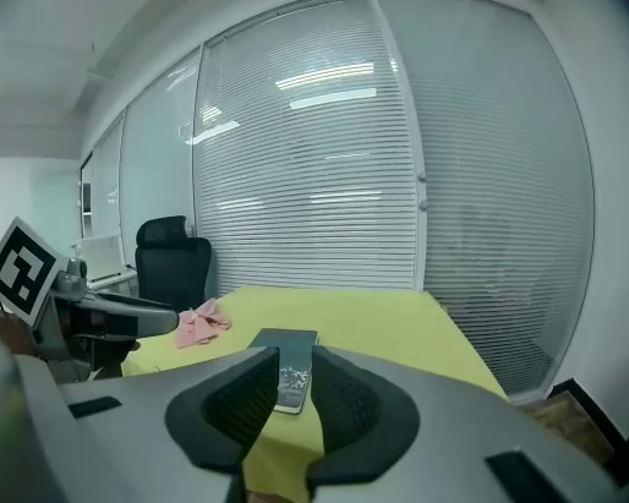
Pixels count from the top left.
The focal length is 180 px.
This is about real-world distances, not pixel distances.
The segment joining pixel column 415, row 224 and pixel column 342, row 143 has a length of 417 mm.
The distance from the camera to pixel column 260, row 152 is 755 mm.
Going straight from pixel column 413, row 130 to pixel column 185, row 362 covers 979 mm.
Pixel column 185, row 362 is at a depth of 294 mm.
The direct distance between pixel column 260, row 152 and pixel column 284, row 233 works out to 388 mm.
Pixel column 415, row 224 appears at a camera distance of 645 mm.
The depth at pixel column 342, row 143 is 669 mm.
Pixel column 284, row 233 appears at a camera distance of 776 mm.
